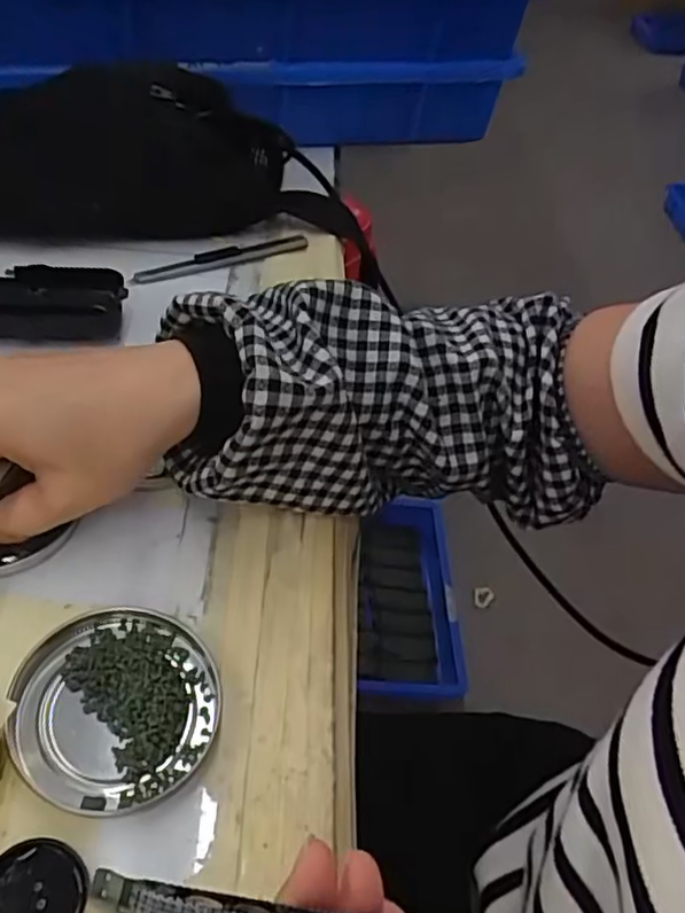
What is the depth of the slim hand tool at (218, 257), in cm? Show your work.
Edge pixels: (132, 277), (308, 240)
Real size parallel to the image plane ≈ 12.7 cm
Apparent size = sqrt((308 - 132)^2 + (277 - 240)^2) = 180 px
Focal length ≈ 700 px
Distance = focal length * real size / apparent size = 700 * 12.7 / 180 = 49.4 cm
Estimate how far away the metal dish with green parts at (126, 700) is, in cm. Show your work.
Edge pixels: (10, 712), (221, 712)
Real size parallel to the image plane ≈ 8.2 cm
Apparent size = 221 - 10 = 211 px
Distance = focal length * real size / apparent size = 700 * 8.2 / 211 = 27.2 cm
